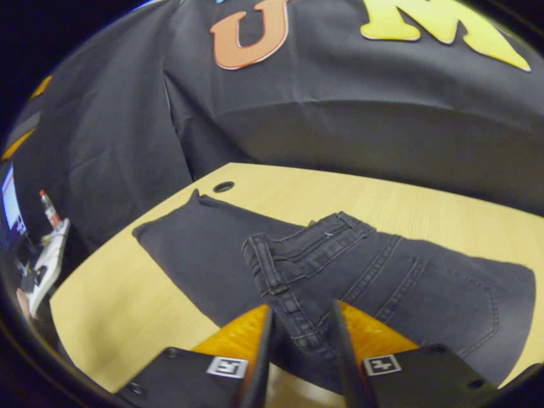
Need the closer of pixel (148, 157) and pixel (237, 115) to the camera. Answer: pixel (237, 115)
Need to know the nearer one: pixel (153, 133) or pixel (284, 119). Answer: pixel (284, 119)
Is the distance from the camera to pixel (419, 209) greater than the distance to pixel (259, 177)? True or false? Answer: false
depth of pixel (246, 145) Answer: 64.1 cm
